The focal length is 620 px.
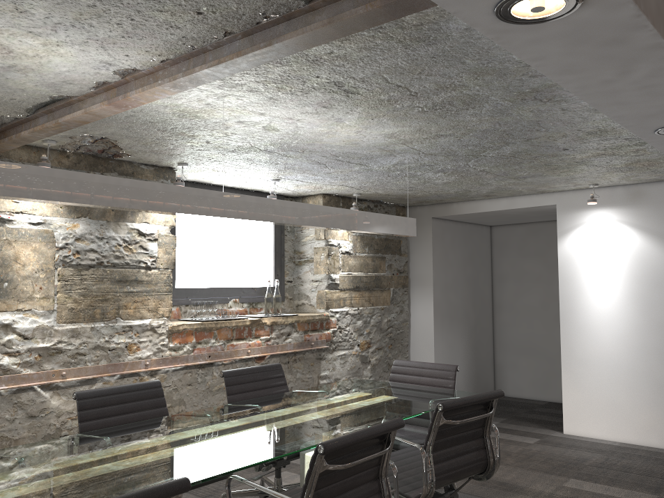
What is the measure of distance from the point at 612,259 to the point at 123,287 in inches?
155

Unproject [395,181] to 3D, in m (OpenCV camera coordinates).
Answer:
(0.51, -0.54, 4.94)

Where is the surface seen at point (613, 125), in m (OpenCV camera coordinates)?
(1.46, -0.64, 3.21)

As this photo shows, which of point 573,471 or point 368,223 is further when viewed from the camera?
point 573,471

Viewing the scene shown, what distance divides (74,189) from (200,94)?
737 millimetres

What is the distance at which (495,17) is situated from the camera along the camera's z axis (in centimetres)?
157

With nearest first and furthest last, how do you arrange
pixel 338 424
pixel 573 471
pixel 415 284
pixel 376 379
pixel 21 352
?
1. pixel 338 424
2. pixel 21 352
3. pixel 573 471
4. pixel 376 379
5. pixel 415 284

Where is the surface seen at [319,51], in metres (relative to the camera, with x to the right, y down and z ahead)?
(-0.04, -0.69, 2.15)

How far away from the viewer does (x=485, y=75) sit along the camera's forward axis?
2421 mm

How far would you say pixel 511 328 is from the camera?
7239 mm

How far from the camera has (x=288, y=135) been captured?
3.38m

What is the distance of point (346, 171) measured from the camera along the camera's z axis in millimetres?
4487

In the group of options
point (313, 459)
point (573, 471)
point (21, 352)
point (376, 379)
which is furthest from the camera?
point (376, 379)

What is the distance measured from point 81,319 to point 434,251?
12.3 ft

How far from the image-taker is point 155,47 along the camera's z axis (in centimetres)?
210

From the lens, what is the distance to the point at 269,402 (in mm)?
3306

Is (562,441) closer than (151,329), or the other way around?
(151,329)

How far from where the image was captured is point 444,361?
255 inches

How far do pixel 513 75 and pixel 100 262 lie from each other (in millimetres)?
2699

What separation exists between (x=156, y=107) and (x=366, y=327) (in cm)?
360

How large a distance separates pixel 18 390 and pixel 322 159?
2.26m

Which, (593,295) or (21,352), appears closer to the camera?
(21,352)

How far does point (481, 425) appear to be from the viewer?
9.61 ft
